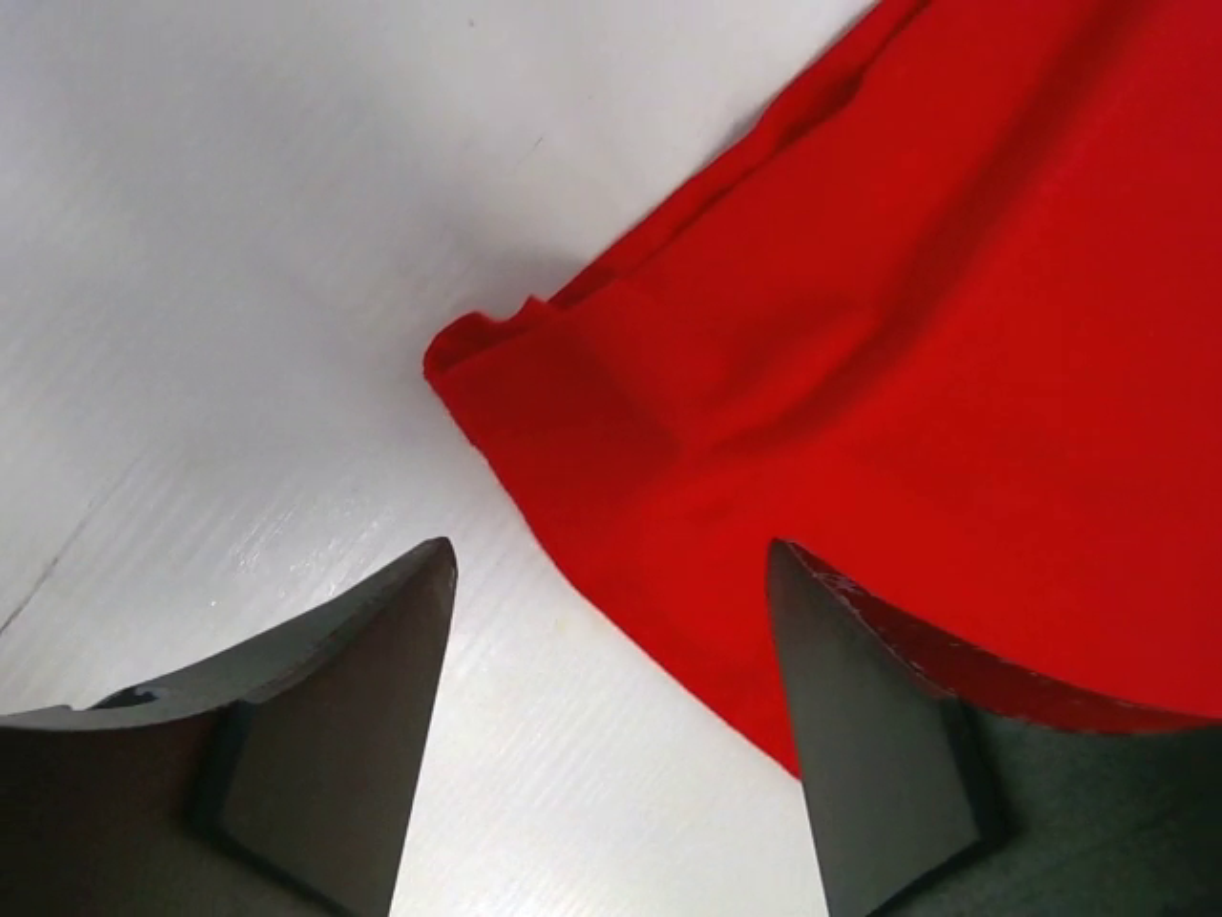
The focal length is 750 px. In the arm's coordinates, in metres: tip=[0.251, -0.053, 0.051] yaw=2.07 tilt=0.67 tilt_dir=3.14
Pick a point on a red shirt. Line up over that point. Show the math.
Red shirt: at (917, 344)
Going straight down, the gripper lands at: (555, 499)
Error right in the picture ≈ 0.102 m
Error up in the picture ≈ 0.032 m
Picture right, in the arm's axes = (cos(yaw), sin(yaw)) = (cos(2.07), sin(2.07)) = (-0.479, 0.878)
Picture up, in the arm's axes = (-sin(yaw), cos(yaw)) = (-0.878, -0.479)
Move = error right · picture right + error up · picture up = 0.102 · (-0.479, 0.878) + 0.032 · (-0.878, -0.479) = (-0.077, 0.074) m
Goal = tip + move = (0.251, -0.053) + (-0.077, 0.074) = (0.174, 0.021) m
Distance to move = √((-0.077)² + 0.074²) = 0.107 m
Lined up before the move (within 0.02 m)? 0.107 ≥ 0.02, so no
